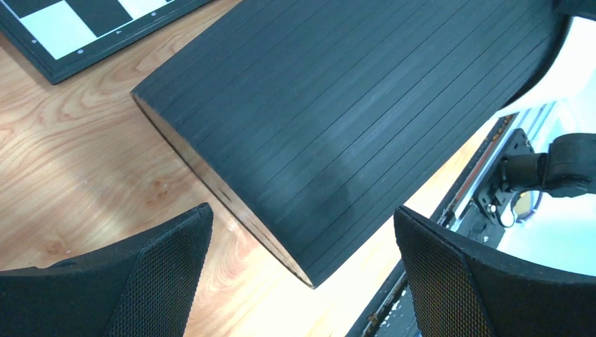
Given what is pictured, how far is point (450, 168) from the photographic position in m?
0.482

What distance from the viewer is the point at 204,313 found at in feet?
0.976

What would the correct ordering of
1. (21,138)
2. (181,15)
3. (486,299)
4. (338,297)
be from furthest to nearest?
(338,297) → (181,15) → (21,138) → (486,299)

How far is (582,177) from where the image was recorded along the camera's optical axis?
413mm

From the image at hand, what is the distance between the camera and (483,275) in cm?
7.6

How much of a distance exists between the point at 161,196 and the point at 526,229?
0.630 m

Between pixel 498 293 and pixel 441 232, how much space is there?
35 mm

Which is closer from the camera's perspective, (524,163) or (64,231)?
(64,231)

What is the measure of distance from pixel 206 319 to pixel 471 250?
0.282 metres

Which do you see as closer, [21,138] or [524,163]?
[21,138]

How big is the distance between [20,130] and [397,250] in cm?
42.4

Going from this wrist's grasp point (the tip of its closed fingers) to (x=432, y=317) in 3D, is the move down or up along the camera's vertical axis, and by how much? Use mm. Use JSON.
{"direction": "down", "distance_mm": 33}

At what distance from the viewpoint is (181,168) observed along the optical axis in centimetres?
29.7

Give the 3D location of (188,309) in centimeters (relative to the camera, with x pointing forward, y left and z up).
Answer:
(12.0, 4.6, -5.5)

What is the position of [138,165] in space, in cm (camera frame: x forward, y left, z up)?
(27.9, 15.2, 0.6)

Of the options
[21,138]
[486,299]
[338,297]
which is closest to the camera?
[486,299]

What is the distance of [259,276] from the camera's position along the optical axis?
32.6 cm

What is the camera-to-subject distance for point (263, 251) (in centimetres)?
32.9

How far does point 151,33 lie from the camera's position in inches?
10.98

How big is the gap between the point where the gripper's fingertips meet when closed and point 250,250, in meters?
0.194

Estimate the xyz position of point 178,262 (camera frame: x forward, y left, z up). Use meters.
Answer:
(0.111, 0.046, -0.034)

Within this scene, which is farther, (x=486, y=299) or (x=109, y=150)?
(x=109, y=150)

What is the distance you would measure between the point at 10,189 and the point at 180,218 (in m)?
0.217

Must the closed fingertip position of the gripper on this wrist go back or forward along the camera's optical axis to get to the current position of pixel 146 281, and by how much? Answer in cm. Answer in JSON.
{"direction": "back", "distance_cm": 6.1}

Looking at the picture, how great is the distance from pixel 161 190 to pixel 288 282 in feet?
0.551

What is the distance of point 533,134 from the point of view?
0.608m

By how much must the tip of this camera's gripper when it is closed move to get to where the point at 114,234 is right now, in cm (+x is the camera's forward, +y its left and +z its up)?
(11.7, 16.7, -3.7)
